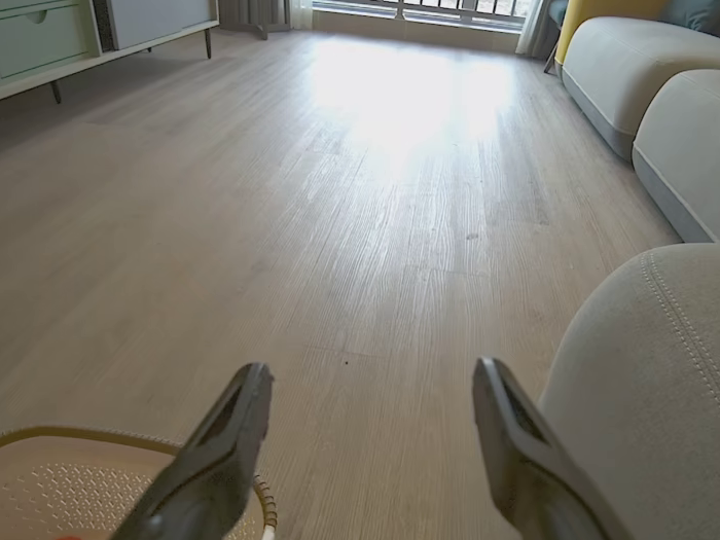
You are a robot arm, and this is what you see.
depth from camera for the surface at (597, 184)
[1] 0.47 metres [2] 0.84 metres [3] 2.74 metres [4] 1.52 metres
4
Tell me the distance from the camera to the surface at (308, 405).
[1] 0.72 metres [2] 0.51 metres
1
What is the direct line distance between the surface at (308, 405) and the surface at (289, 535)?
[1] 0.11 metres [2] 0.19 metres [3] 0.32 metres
2
